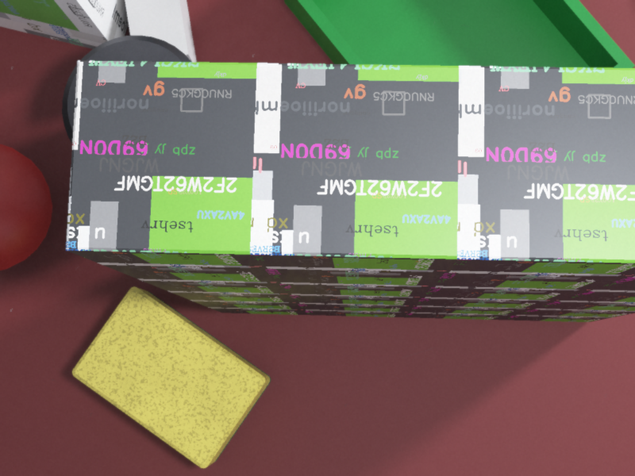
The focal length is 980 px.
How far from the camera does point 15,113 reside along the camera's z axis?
24.04 inches

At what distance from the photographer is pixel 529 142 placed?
27.2cm

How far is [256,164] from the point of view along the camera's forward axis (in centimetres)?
27.4

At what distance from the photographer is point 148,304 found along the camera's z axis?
0.552 meters

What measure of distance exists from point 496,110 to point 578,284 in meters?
0.090

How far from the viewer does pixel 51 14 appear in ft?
1.839

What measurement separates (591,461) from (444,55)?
258 millimetres

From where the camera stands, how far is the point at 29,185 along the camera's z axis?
1.806 ft

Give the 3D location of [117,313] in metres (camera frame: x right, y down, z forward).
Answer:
(-0.113, 0.043, 0.553)

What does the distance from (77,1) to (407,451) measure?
1.030ft

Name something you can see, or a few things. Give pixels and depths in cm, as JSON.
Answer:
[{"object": "sponge", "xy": [171, 377], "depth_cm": 54.7}]

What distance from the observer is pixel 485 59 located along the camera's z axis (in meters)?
0.600

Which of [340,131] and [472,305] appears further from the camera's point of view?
[472,305]

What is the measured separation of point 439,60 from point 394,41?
30 millimetres

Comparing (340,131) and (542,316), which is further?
(542,316)

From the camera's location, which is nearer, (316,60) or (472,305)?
(472,305)

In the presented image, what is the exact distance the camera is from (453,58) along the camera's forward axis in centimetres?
60.1

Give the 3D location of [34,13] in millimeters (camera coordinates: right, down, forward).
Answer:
(-164, -130, 568)
